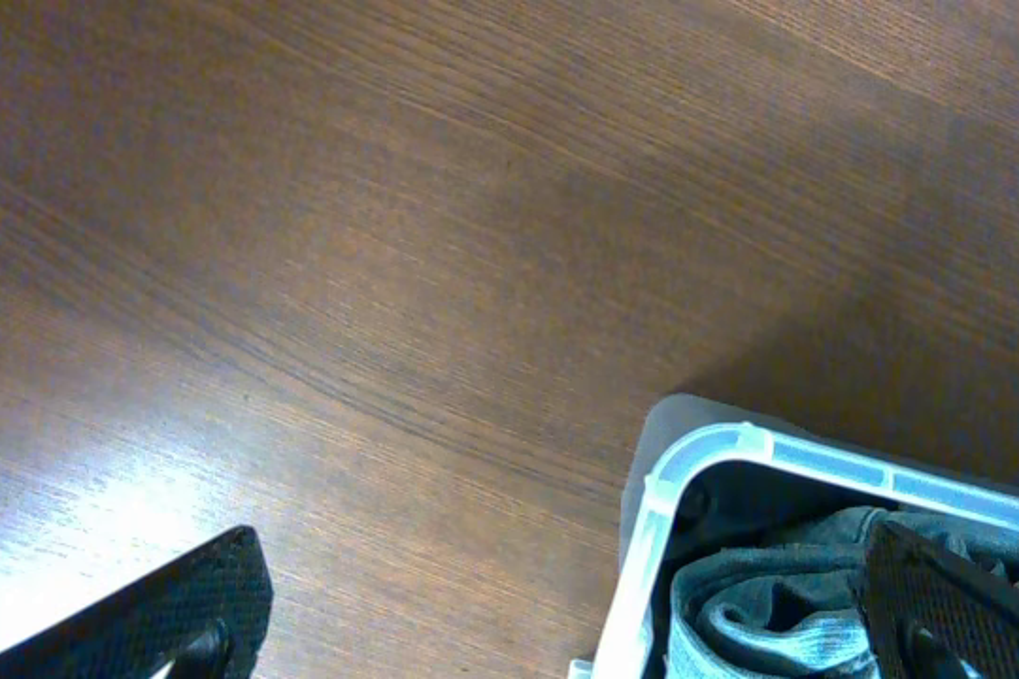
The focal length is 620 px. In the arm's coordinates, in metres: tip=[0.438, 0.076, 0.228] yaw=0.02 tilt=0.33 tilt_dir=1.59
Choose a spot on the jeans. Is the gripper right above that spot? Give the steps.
Jeans: at (767, 621)
Where the gripper would land: (569, 348)
Offset right in the picture: about 0.070 m
Offset up in the picture: about -0.077 m
Picture right, in the arm's axes = (cos(yaw), sin(yaw)) = (cos(0.02), sin(0.02)) = (1.000, 0.020)
Picture up, in the arm's axes = (-sin(yaw), cos(yaw)) = (-0.020, 1.000)
Move = offset right * picture right + offset up * picture up = 0.070 * (1.000, 0.020) + (-0.077) * (-0.020, 1.000) = (0.072, -0.076) m
Target = tip + move = (0.438, 0.076) + (0.072, -0.076) = (0.510, 0.000) m
Length of the move = sqrt(0.072^2 + (-0.076)^2) = 0.105 m
Lined up (within 0.02 m)? 0.105 >= 0.02, so no
